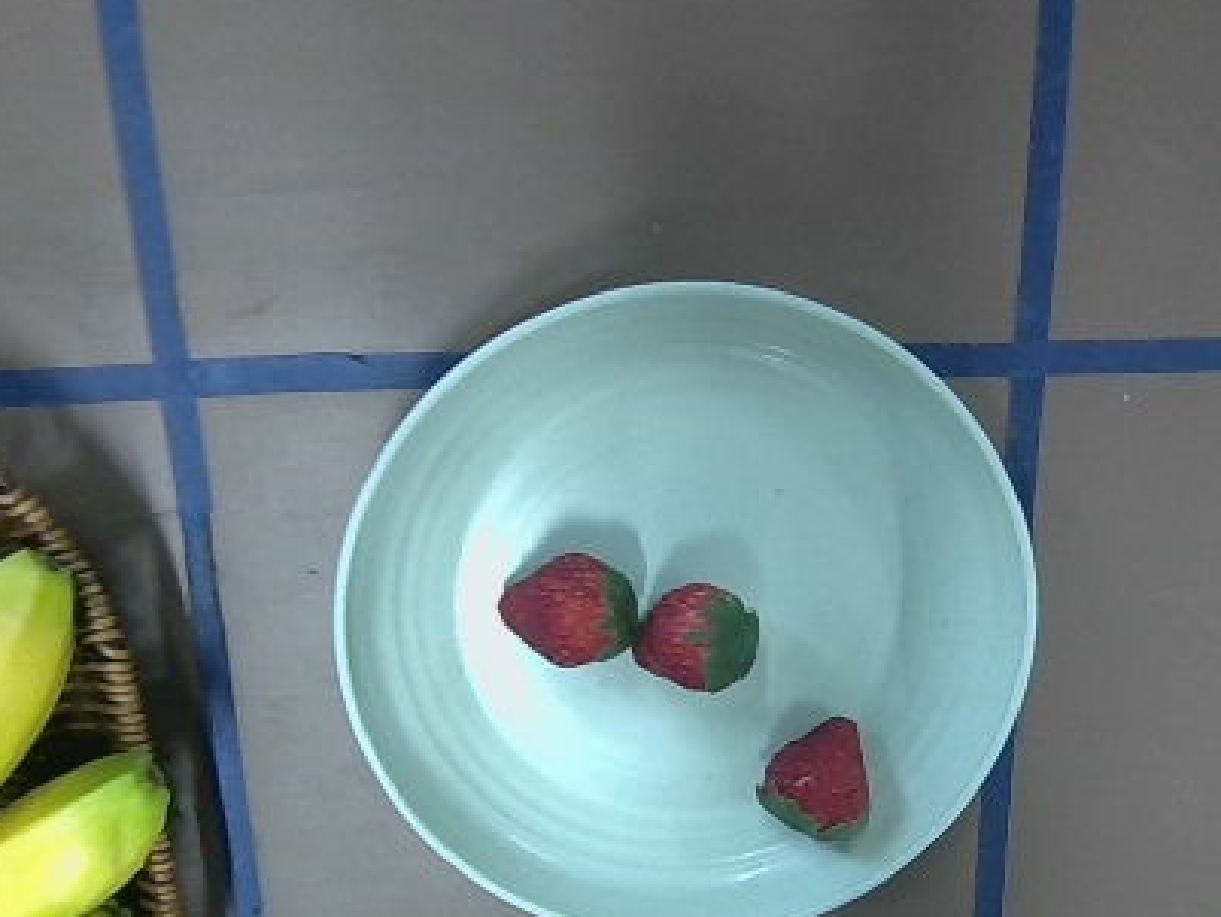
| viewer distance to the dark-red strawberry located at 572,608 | 38 centimetres |
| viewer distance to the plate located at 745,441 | 40 centimetres |
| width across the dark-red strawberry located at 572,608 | 3 centimetres |
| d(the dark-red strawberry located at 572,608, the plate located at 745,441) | 7 centimetres |
